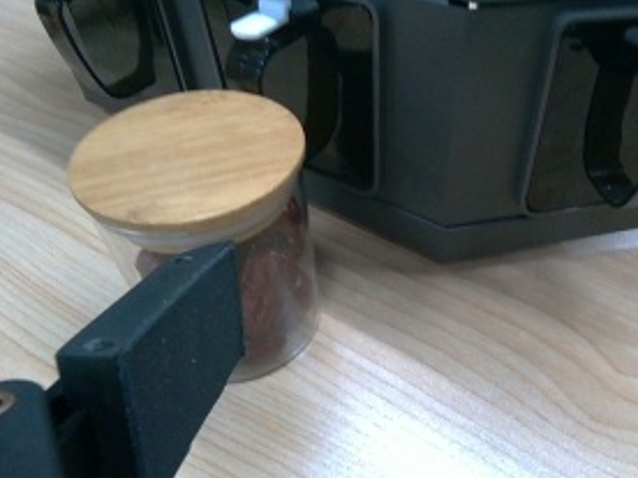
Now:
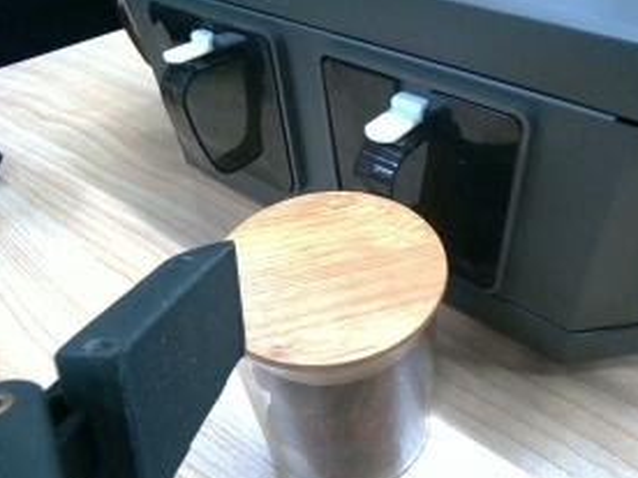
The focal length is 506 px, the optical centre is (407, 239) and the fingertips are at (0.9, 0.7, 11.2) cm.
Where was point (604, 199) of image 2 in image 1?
[453, 85]
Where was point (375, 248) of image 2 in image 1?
[238, 134]
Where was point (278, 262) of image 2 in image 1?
[144, 146]
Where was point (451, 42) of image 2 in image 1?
out of view
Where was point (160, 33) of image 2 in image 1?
out of view
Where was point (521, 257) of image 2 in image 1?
[391, 154]
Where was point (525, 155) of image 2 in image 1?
[379, 47]
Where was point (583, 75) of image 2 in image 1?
out of view
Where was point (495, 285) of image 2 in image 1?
[374, 186]
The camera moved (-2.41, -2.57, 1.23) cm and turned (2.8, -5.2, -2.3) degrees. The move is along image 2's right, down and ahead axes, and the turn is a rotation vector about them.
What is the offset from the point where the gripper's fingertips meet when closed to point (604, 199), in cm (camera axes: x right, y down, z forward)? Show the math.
In image 1: (453, 85)
Lens distortion: small
Without the rotation = (453, 85) rotated by (-2.8, 5.2, 2.3) degrees = (505, 113)
Disparity in x = 505 - 604 = -99 px
Pixels from centre = 505 - 407 = 98 px
Depth = (focal length * move right - pixels from centre * move ahead) / disparity = (506 * (-2.41) - 98 * 1.23) / (-99) = (-1219.46 - 120.54) / (-99) = -1340 / (-99) = 13.5 cm
Right of the camera = (x - centre x) * depth / focal length = (604 - 407) * 13.5 / 506 = 5.3 cm
Down from the camera = (y - centre y) * depth / focal length = (199 - 239) * 13.5 / 506 = -1.1 cm
Offset = (right, down, depth) - fingertips = (5.3, -1.1, 13.5) - (0.9, 0.7, 11.2) = (4.4, -1.8, 2.3) cm
Between the fingers? no
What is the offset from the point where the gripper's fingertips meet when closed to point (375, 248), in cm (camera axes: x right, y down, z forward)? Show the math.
In image 1: (238, 134)
Lens distortion: small
Without the rotation = (238, 134) rotated by (-2.8, 5.2, 2.3) degrees = (293, 156)
Disparity in y = 156 - 248 = -92 px
Pixels from centre = 156 - 239 = -83 px
Depth = (focal length * move down - pixels from centre * move ahead) / disparity = (506 * (-2.57) - (-83) * 1.23) / (-92) = (-1300.42 - (-102.09)) / (-92) = -1198.33 / (-92) = 13.0 cm
Right of the camera = (x - centre x) * depth / focal length = (375 - 407) * 13.0 / 506 = -0.8 cm
Down from the camera = (y - centre y) * depth / focal length = (248 - 239) * 13.0 / 506 = 0.2 cm
Offset = (right, down, depth) - fingertips = (-0.8, 0.2, 13.0) - (0.9, 0.7, 11.2) = (-1.7, -0.5, 1.8) cm
Between the fingers? no
